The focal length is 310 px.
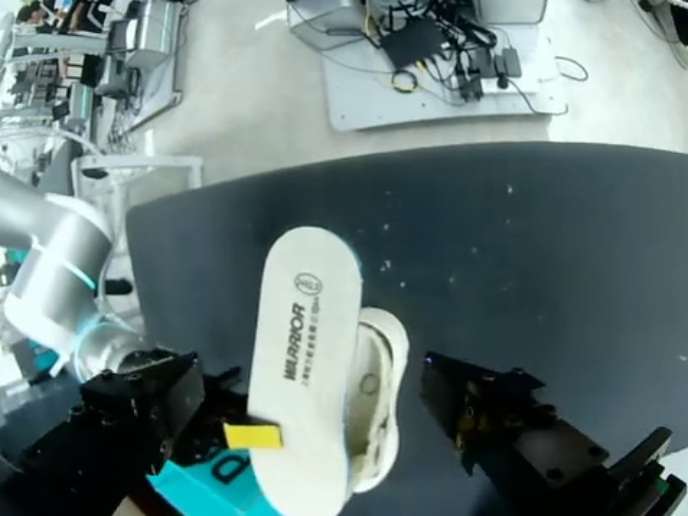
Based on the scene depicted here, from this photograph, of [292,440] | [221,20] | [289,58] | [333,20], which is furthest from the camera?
[221,20]

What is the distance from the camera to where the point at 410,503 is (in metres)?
0.348

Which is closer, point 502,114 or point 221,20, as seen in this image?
point 502,114

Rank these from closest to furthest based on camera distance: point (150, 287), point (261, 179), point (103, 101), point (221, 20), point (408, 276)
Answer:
point (408, 276)
point (261, 179)
point (150, 287)
point (221, 20)
point (103, 101)

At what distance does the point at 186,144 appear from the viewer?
1410mm

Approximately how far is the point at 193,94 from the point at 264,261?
1.481 metres

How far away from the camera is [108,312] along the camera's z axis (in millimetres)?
306

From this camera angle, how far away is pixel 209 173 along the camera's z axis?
1.370 meters

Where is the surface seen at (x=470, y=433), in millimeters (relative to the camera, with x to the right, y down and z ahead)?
(37, 48, 70)

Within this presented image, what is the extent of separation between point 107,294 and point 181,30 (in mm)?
1571

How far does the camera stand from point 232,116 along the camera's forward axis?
1.240m

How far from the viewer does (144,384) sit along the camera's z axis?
66mm

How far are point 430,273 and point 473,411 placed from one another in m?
0.220

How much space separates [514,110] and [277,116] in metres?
0.896

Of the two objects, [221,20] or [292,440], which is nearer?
[292,440]

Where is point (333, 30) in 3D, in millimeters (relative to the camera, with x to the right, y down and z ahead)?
(-10, -703, 756)

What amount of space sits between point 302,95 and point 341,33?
348 mm

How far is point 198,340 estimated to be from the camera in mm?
473

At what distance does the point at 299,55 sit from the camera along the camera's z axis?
1.036 m

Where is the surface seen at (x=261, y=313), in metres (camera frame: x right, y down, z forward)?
(-0.051, 0.035, 0.184)

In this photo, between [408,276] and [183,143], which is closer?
[408,276]

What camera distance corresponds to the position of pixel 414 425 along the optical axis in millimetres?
321

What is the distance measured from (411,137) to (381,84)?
203 mm
